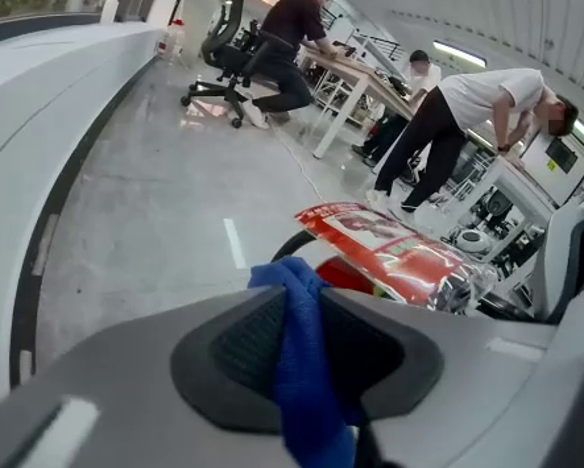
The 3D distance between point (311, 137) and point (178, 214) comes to 160.9 cm.
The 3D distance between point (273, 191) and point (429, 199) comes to 267.2 cm.
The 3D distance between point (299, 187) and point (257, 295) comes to 98.7 cm.
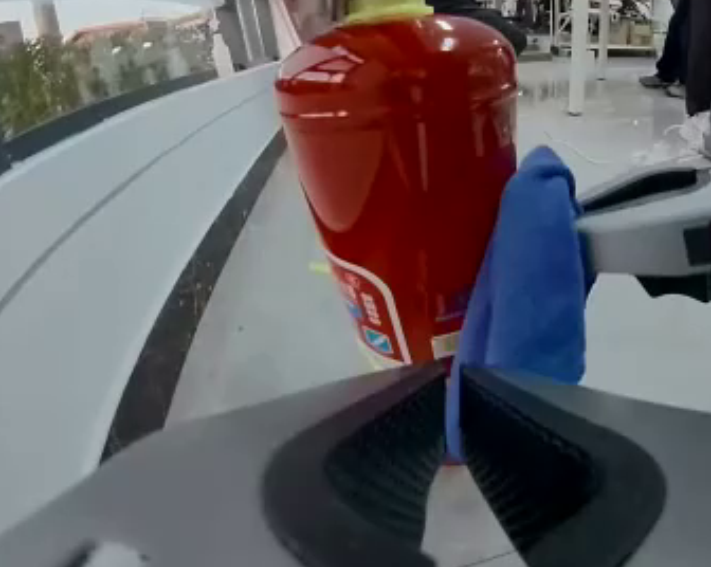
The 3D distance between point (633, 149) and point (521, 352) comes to 114.4 cm.
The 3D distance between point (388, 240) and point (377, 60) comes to 8.1 cm.
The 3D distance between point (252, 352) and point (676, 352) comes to 66.4 cm.
